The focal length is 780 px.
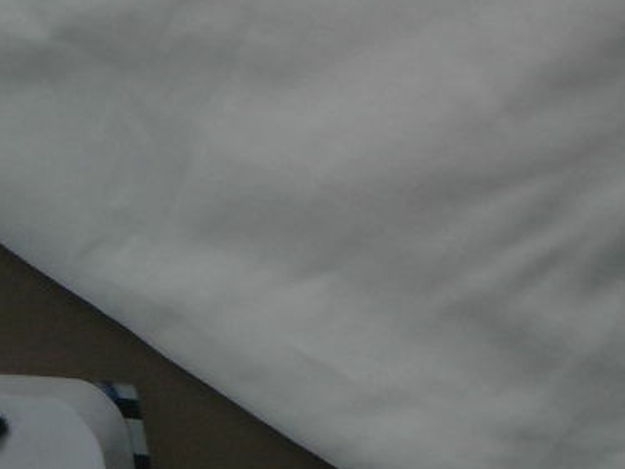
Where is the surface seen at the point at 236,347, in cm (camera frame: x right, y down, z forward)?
(-2.1, 3.1, 21.7)

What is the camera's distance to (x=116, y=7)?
20.7 centimetres

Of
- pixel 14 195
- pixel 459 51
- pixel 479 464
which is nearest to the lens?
pixel 459 51

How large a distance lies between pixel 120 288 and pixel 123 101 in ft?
0.174

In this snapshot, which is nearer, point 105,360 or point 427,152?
point 427,152

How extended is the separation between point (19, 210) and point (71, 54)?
5.0 cm

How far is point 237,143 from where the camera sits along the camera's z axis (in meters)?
0.206

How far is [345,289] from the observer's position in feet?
0.683

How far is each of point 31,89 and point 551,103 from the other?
0.145 metres

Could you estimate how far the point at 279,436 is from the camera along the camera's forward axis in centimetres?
23.8

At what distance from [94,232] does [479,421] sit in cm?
12.0

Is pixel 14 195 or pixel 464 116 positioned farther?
pixel 14 195

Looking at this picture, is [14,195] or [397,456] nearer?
[397,456]

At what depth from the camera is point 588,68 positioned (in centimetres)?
17.3

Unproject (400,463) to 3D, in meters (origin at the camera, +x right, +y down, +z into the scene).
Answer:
(0.023, 0.060, 0.208)

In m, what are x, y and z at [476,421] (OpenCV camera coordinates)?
(0.043, 0.049, 0.203)

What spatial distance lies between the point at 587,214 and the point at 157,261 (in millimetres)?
116

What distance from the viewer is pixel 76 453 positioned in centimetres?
26.0

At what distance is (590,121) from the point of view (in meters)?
0.177

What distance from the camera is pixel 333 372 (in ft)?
0.689

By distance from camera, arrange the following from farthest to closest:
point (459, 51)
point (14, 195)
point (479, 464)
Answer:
point (14, 195)
point (479, 464)
point (459, 51)

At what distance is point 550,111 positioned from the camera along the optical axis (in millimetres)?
178

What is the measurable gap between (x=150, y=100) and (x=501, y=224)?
101mm
